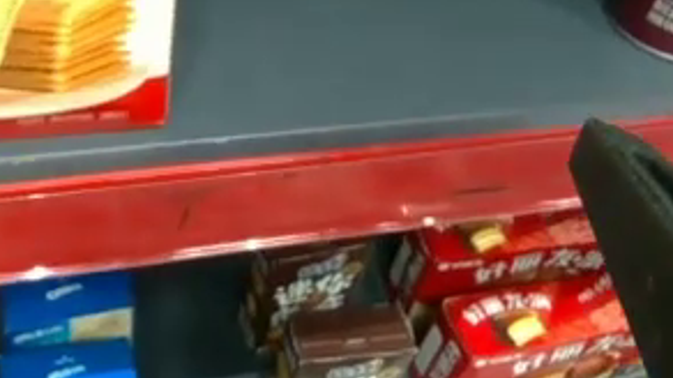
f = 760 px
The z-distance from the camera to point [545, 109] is 15 in.
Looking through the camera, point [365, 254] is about 26 in away.
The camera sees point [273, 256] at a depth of 25 in.
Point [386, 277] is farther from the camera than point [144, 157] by 17 in.
